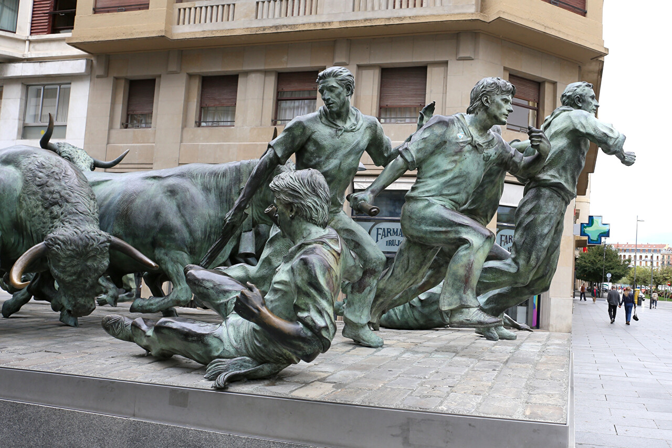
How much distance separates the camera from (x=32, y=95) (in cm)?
1933

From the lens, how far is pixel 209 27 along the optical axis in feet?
56.2

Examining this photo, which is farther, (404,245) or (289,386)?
(404,245)

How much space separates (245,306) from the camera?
2.72 meters

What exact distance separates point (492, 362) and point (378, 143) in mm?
1861

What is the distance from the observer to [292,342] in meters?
2.86

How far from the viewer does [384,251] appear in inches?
613

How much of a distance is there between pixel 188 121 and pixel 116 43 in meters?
3.04

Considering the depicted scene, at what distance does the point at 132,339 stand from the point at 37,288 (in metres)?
3.16

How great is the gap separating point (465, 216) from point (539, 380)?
5.02ft

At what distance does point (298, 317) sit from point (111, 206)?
12.8 feet

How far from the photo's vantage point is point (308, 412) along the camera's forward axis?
275 centimetres

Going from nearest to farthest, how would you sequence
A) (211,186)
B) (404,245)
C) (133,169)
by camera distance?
(404,245) → (211,186) → (133,169)

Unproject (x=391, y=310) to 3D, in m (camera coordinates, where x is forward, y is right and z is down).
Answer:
(6.63, 0.60, 0.92)

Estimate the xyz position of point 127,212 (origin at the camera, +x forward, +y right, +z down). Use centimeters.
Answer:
(602, -202, -11)

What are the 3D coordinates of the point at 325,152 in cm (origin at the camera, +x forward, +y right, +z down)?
(461, -8, -53)

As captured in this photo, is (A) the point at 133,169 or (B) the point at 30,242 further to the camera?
(A) the point at 133,169

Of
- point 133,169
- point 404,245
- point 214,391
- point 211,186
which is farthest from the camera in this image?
point 133,169

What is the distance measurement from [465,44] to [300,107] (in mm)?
4642

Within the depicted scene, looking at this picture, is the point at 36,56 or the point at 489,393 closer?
the point at 489,393

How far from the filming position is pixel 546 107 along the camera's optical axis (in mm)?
16203

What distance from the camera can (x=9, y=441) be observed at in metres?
3.28

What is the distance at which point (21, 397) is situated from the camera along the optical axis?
3.29 meters
